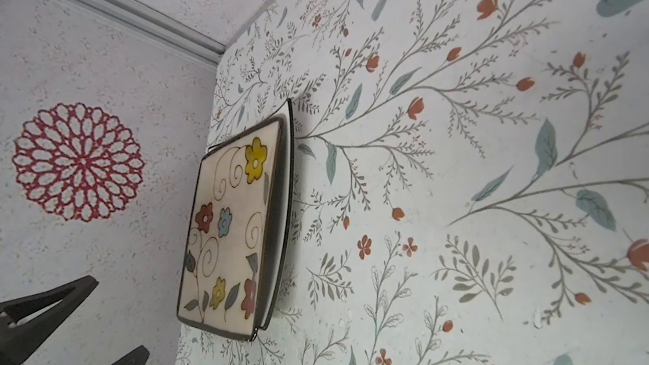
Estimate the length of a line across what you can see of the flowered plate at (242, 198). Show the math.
Real size ~ 21.7 cm
Opposite edges: (222, 335), (252, 127)
Size in the image = sqrt((252 - 222)**2 + (335 - 127)**2) = 210 px
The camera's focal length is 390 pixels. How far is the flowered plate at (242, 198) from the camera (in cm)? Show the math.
Depth = focal length * real size / size in the image = 390 * 21.7 / 210 = 40.3 cm
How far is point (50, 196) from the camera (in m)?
0.560
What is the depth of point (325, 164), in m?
0.365
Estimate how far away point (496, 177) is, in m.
0.228
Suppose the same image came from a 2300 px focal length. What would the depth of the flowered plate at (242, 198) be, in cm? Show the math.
Depth = focal length * real size / size in the image = 2300 * 21.7 / 210 = 237.7 cm
